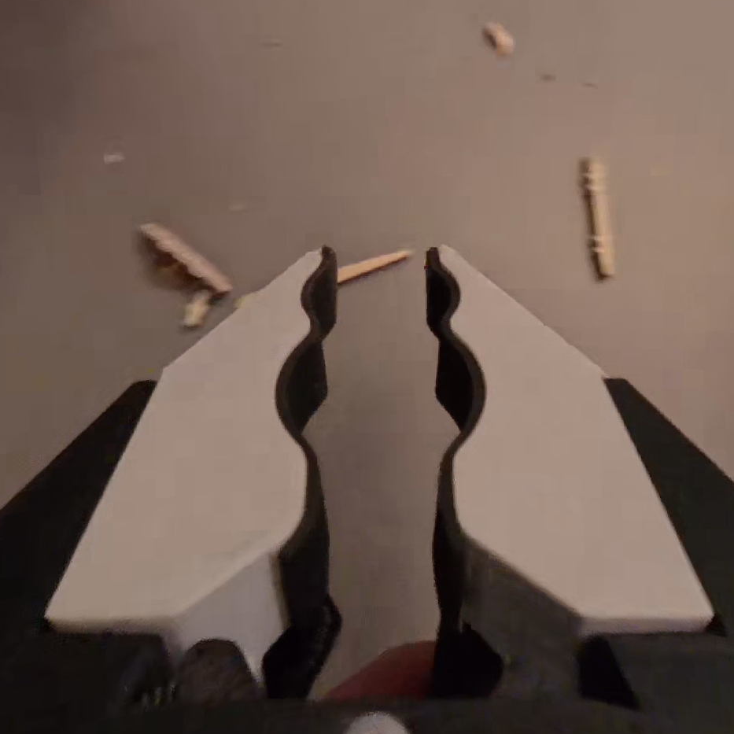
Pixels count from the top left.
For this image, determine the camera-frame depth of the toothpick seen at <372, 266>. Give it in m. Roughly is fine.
0.19 metres from the camera.

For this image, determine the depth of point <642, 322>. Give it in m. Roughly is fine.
0.19 metres from the camera.

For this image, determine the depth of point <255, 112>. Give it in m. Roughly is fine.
0.20 metres from the camera.

